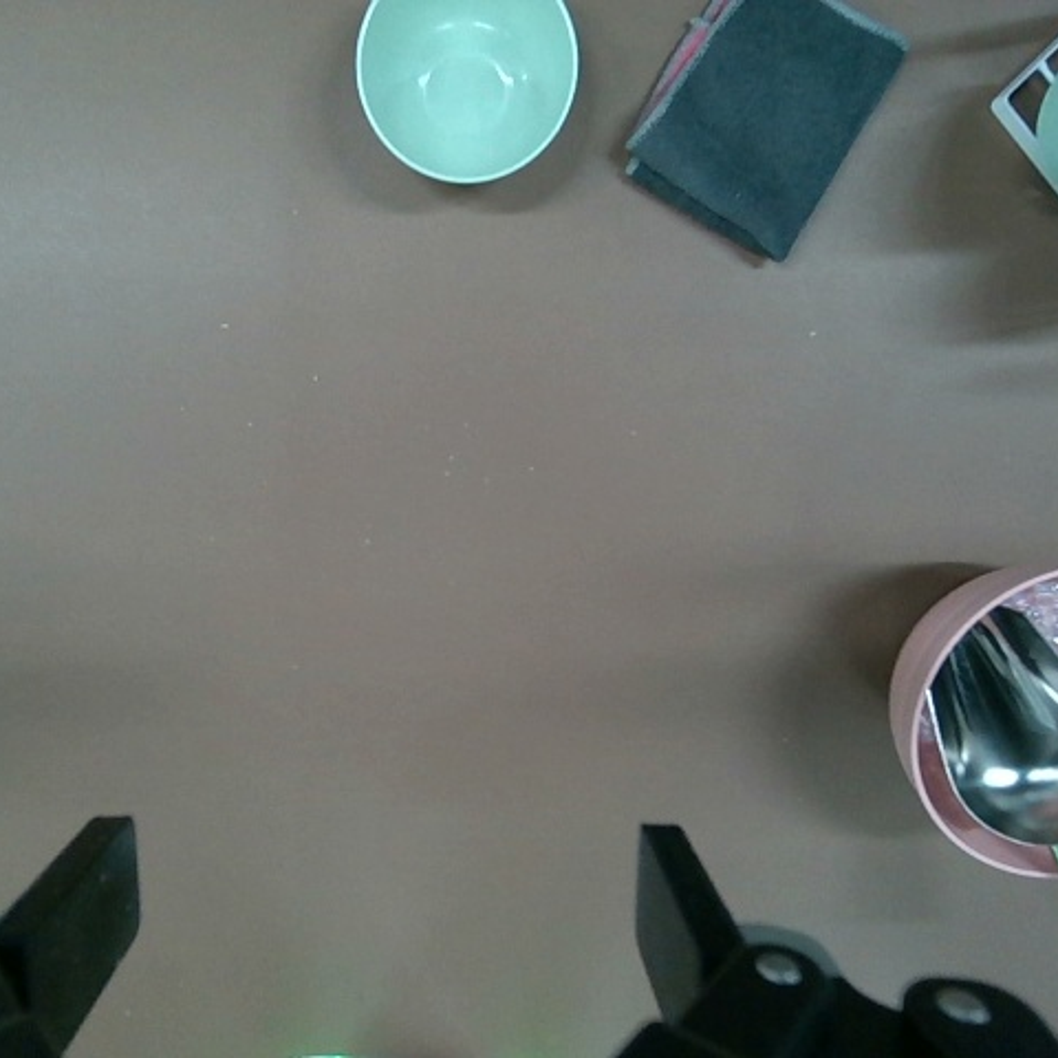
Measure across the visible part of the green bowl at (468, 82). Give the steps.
Physical size ≈ 12.1 cm
Opposite edges: (360, 91), (574, 91)
Size in pixels = 574 - 360 = 214 px
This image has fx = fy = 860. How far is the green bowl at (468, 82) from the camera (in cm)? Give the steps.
Distance = focal length · physical size / size in pixels = 860 · 12.1 / 214 = 48.6 cm
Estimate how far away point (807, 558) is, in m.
0.569
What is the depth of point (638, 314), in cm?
53.7
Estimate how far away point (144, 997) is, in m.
0.643
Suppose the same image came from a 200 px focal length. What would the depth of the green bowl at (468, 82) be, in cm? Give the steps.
Distance = focal length · physical size / size in pixels = 200 · 12.1 / 214 = 11.3 cm
